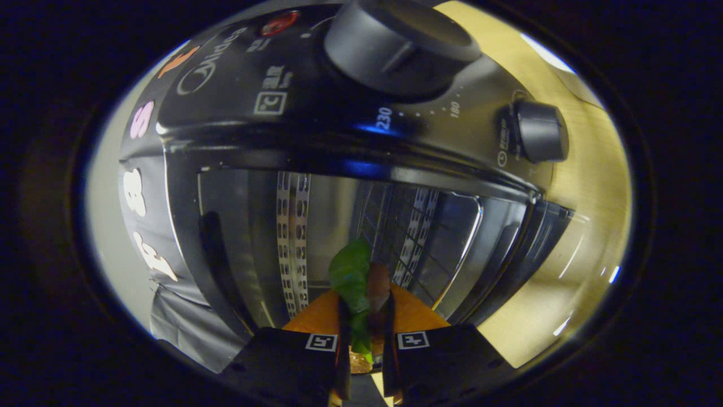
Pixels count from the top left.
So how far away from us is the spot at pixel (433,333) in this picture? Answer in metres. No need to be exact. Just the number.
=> 0.06
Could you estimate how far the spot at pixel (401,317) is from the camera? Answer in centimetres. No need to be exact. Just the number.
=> 9
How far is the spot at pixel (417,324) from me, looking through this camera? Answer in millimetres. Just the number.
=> 78
